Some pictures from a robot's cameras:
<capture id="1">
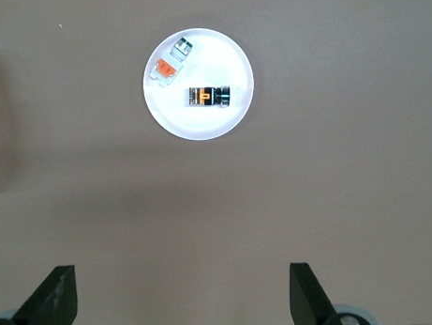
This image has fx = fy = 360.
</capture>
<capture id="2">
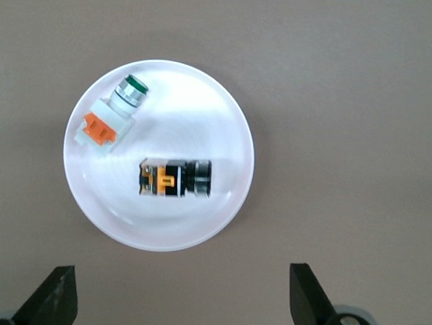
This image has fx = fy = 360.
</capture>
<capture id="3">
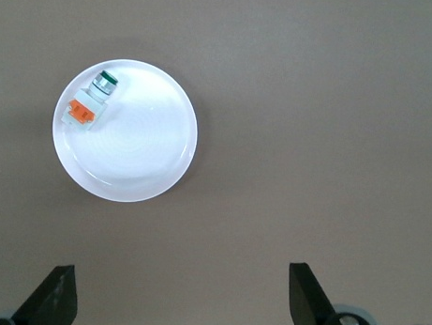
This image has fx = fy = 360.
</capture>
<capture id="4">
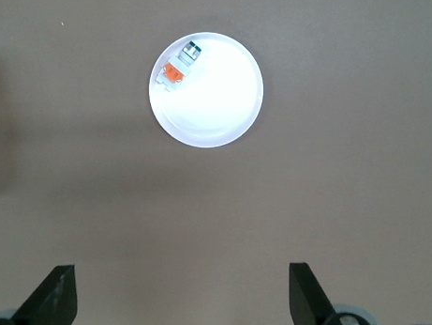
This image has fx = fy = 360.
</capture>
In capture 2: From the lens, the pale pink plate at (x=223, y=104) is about 34.2 centimetres away.
